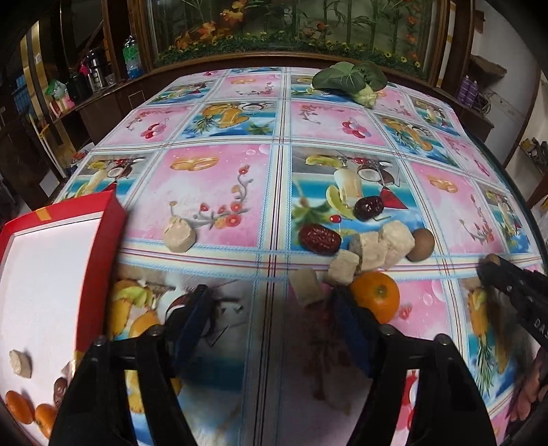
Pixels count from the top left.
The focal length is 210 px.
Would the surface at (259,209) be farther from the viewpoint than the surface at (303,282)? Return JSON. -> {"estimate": true}
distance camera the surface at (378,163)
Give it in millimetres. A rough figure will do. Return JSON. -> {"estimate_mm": 201}
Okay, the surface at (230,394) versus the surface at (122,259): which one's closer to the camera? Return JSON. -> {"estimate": "surface at (230,394)"}
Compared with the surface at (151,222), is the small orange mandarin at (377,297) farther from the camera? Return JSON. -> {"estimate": false}
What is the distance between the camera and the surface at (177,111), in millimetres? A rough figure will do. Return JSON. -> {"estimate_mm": 291}
